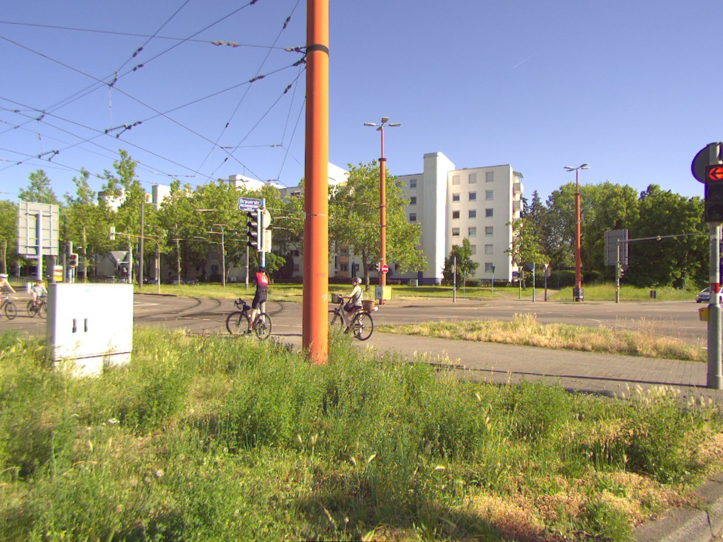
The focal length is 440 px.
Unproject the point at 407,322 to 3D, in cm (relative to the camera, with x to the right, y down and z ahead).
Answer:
(147, 160, 1436)

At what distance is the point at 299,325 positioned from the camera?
7.62 metres

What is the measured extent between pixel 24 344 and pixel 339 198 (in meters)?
50.7

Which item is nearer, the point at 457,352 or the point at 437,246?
the point at 457,352

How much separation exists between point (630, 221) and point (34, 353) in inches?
2746

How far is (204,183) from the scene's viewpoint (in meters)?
53.3

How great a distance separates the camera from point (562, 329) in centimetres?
1171

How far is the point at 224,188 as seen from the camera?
177 feet

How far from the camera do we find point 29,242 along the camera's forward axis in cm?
2823

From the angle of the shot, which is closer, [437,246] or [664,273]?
[664,273]

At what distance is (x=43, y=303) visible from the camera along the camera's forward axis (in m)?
6.33

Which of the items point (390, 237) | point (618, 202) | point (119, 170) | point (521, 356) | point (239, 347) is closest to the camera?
point (239, 347)

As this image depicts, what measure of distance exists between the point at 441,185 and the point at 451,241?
13.9 meters

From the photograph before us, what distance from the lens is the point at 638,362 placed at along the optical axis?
28.0 ft

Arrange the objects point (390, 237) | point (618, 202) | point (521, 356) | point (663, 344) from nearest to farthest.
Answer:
point (521, 356), point (663, 344), point (390, 237), point (618, 202)

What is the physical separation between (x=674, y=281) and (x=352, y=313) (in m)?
65.2

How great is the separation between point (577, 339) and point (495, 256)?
2462 inches

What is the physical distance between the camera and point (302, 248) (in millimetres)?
7666

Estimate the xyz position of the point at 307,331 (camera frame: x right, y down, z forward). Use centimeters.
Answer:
(-92, 99, 753)

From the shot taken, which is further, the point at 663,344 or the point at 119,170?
the point at 119,170

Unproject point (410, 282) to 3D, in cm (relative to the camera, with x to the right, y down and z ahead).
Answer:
(732, 168, 6739)

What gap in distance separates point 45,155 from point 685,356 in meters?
18.5

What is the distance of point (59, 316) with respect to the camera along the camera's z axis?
629 cm
